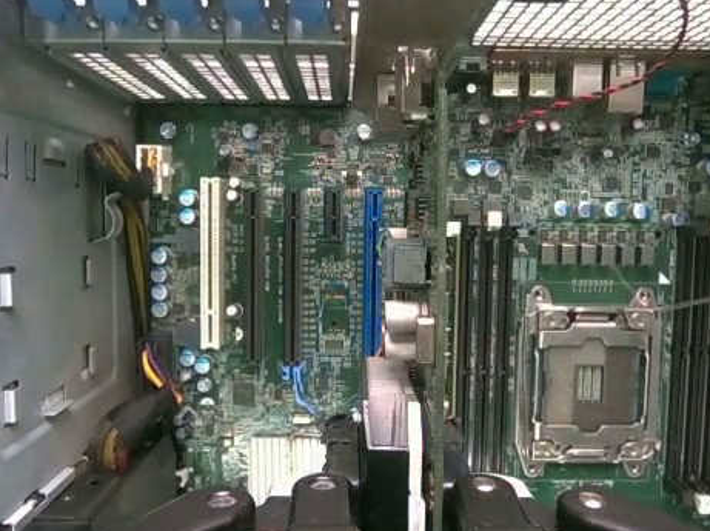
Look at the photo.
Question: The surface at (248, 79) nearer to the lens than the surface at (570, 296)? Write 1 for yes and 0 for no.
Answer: 1

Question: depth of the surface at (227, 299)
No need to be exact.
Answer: About 311 millimeters.

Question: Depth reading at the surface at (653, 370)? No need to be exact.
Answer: About 319 millimeters from the camera.

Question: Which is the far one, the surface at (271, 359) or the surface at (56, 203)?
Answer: Farther: the surface at (271, 359)

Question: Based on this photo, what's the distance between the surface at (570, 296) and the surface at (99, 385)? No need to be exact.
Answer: roughly 234 millimeters

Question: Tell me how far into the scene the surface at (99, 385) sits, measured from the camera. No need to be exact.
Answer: Its depth is about 269 millimeters.

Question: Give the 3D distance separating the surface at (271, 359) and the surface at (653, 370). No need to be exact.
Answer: Around 201 millimeters.

